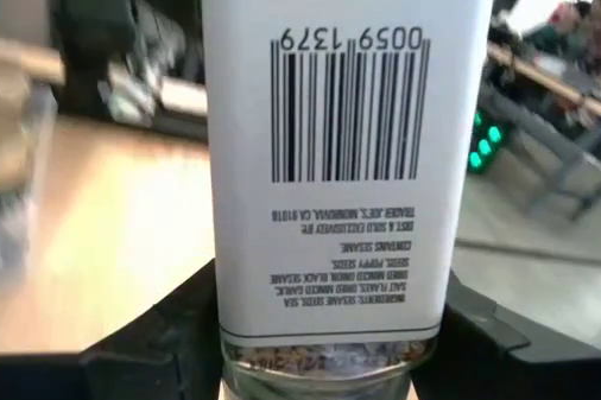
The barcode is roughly 2.4 centimeters across.
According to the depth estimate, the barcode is 5.9 centimeters from the camera.
